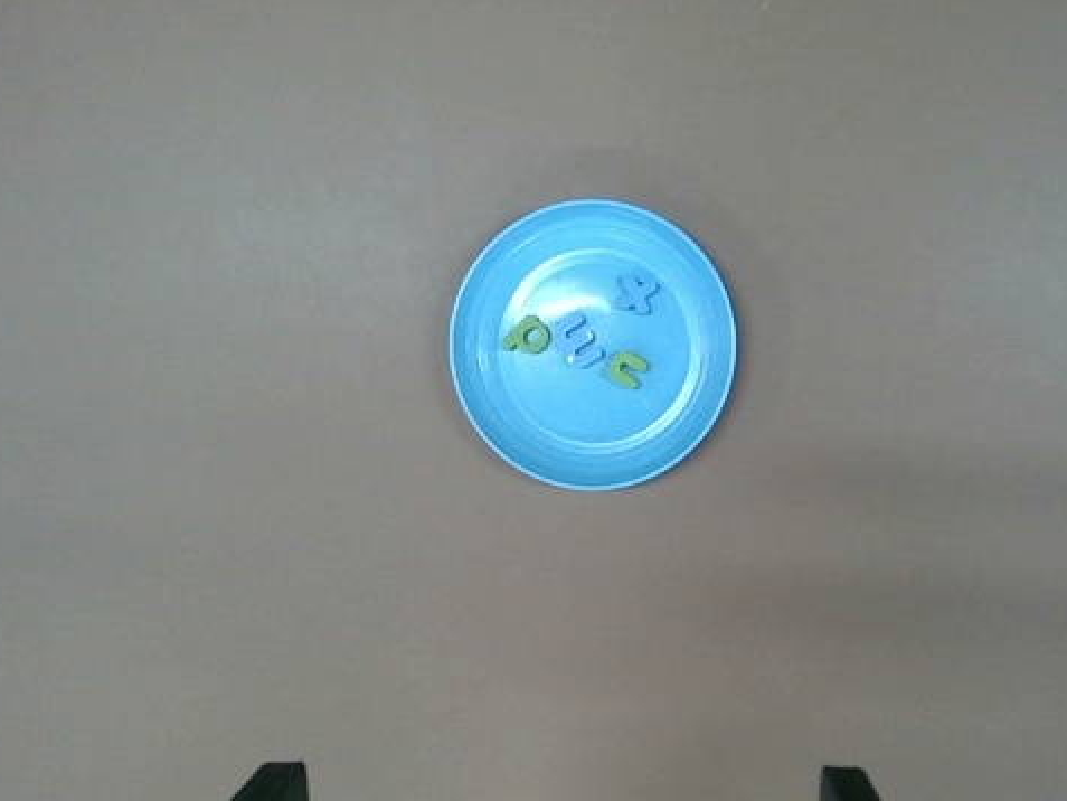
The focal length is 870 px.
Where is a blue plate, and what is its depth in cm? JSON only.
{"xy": [593, 323], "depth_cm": 61.3}
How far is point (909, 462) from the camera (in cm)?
63.0
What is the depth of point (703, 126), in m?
0.596
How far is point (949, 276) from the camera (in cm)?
60.9
